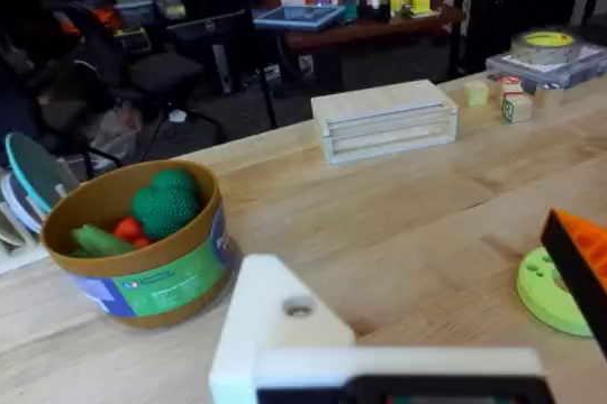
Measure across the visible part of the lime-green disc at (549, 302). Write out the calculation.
True span ≈ 6.8 cm
Edges: (525, 258), (565, 331)
Span in pixels = √((565 - 525)² + (331 - 258)²) = 83 px
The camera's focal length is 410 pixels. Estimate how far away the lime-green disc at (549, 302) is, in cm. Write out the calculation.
Depth = focal length × true span / span in pixels = 410 × 6.8 / 83 = 33.6 cm
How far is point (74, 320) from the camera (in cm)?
37.4
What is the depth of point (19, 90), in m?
1.546
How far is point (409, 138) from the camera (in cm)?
57.3
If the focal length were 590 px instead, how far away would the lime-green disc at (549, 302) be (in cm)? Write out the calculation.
Depth = focal length × true span / span in pixels = 590 × 6.8 / 83 = 48.3 cm
